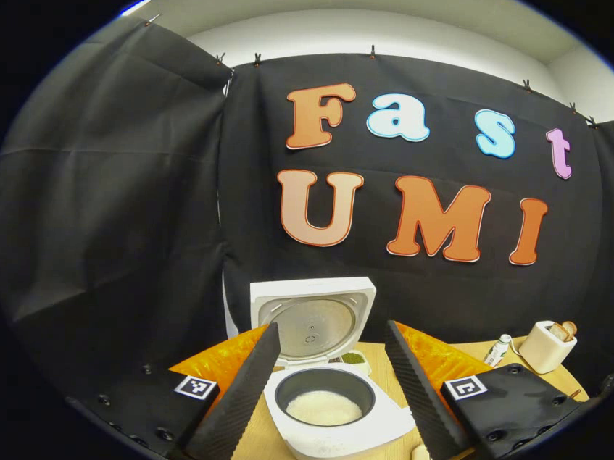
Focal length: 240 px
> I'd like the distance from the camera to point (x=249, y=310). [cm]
100.6 cm
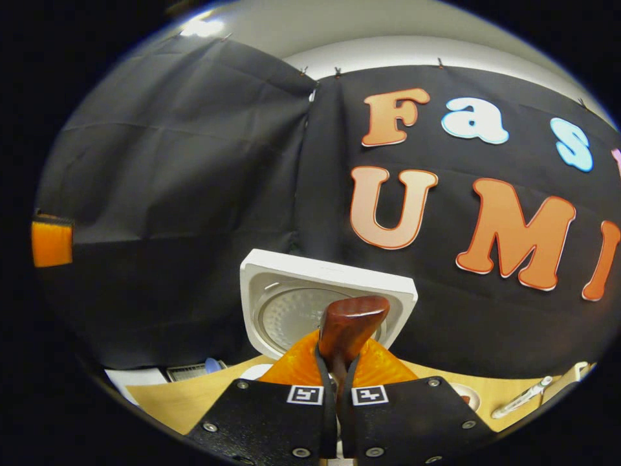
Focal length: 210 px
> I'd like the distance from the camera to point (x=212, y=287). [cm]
78.3 cm
